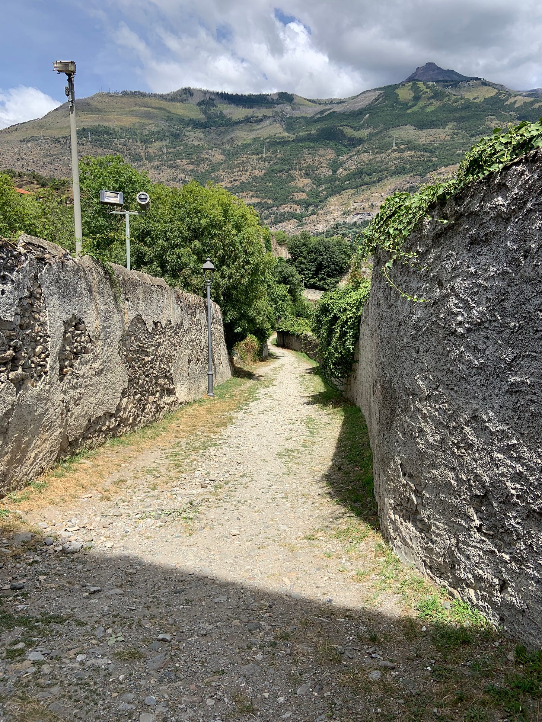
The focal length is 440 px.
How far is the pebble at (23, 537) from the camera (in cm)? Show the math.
Edge pixels: (12, 539), (34, 535)
Real span ≈ 19.7 cm
Apparent span = √((34 - 12)² + (539 - 535)²) = 22 px
Depth = focal length × real span / apparent span = 440 × 19.7 / 22 = 394.0 cm
